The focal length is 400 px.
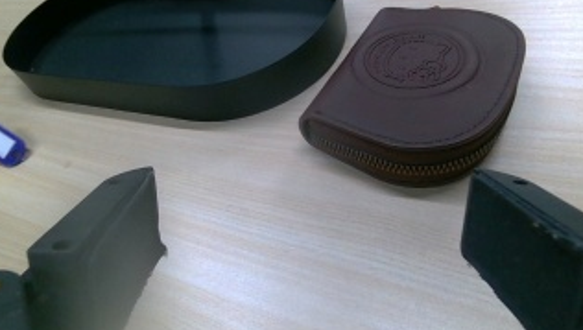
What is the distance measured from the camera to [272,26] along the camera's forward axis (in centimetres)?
29.6

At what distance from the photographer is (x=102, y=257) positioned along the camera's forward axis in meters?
0.068

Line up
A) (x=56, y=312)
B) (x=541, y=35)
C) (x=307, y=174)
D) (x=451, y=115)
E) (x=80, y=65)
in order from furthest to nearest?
(x=80, y=65), (x=541, y=35), (x=307, y=174), (x=451, y=115), (x=56, y=312)

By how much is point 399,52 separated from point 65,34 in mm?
331

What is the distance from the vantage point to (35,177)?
0.832 ft

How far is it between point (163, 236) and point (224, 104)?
0.277 ft

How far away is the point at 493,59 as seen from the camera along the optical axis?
19.1 centimetres

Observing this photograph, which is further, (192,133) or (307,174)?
(192,133)

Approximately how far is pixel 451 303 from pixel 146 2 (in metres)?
0.364

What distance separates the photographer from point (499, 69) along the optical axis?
0.187 metres

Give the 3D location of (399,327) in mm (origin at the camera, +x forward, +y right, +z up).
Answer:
(151, 40, -61)

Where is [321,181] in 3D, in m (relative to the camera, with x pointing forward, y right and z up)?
(0.202, 0.015, -0.008)

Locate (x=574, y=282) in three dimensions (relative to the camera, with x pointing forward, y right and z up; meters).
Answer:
(0.067, 0.046, -0.019)

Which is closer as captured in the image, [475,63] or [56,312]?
[56,312]

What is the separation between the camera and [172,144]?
244mm

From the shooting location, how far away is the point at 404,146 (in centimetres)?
17.1

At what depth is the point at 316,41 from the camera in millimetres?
235

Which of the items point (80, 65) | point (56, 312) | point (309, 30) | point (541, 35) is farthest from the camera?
point (80, 65)

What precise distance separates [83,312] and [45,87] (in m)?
0.290

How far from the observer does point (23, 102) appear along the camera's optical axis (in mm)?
318

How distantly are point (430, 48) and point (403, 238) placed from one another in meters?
0.099

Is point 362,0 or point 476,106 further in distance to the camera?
point 362,0
